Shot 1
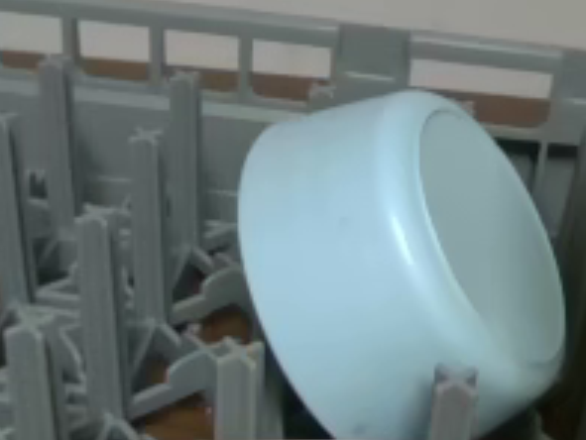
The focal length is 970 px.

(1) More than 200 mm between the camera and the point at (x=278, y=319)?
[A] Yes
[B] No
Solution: [A]
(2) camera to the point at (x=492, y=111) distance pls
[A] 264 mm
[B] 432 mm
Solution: [B]
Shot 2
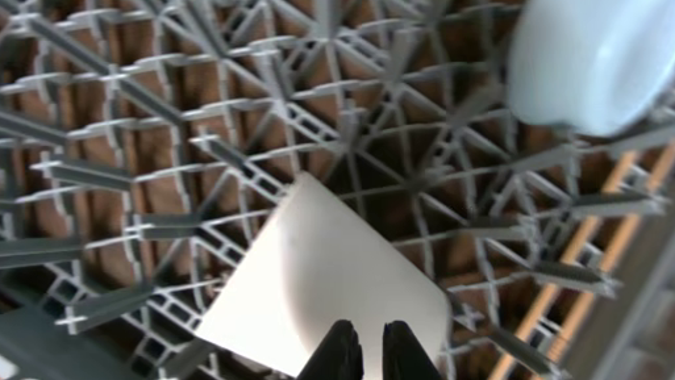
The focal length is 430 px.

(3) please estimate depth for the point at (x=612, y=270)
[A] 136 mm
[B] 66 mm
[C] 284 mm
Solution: [C]
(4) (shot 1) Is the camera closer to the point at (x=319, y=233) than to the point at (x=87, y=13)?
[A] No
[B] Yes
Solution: [B]
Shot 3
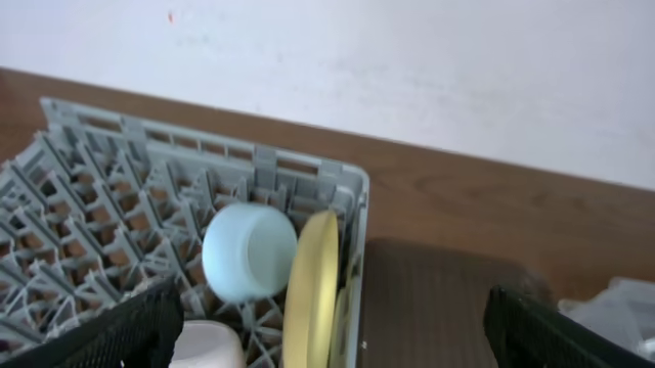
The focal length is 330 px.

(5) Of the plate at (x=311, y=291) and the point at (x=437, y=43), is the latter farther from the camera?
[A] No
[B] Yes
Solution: [B]
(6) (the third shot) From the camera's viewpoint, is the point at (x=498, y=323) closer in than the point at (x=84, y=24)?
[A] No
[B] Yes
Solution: [B]
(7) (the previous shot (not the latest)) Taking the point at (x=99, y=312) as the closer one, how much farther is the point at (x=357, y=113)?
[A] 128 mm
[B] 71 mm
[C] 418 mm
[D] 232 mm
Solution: [B]
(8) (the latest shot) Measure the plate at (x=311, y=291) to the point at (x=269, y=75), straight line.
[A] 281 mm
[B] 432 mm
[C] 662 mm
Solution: [B]
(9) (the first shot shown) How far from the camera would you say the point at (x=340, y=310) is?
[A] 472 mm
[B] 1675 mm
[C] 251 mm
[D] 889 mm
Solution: [C]
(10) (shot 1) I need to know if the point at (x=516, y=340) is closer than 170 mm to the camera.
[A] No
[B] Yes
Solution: [A]
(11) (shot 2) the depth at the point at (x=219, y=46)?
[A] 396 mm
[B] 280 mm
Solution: [B]
